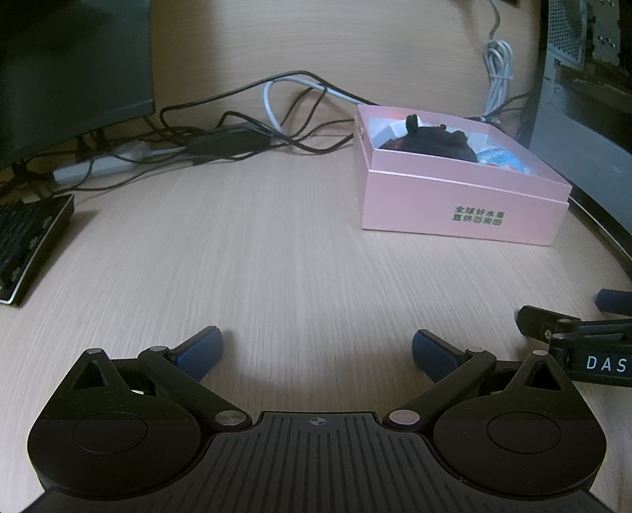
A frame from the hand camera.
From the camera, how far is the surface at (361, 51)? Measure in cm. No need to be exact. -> 35 centimetres or so.
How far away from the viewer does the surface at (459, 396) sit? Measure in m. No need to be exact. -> Looks like 0.07 metres.
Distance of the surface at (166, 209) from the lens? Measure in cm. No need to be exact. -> 26 centimetres, roughly.
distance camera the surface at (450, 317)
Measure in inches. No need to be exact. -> I'd say 7 inches.
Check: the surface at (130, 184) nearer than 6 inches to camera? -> no
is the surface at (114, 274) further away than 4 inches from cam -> yes
